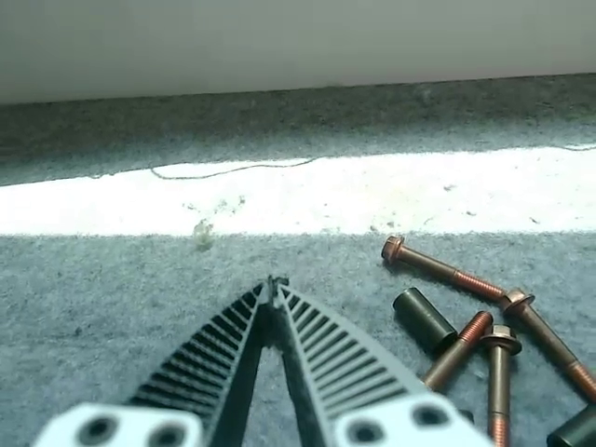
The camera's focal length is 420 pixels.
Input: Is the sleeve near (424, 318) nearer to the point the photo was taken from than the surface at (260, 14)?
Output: Yes.
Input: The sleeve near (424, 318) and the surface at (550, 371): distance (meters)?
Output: Around 0.069 meters.
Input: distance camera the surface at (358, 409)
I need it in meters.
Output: Around 0.078 meters.
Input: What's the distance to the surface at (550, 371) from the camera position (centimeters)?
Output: Around 22.0 centimeters.
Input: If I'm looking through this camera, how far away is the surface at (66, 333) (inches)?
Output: Around 9.9 inches.
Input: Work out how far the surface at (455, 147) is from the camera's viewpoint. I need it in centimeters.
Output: Around 36.5 centimeters.
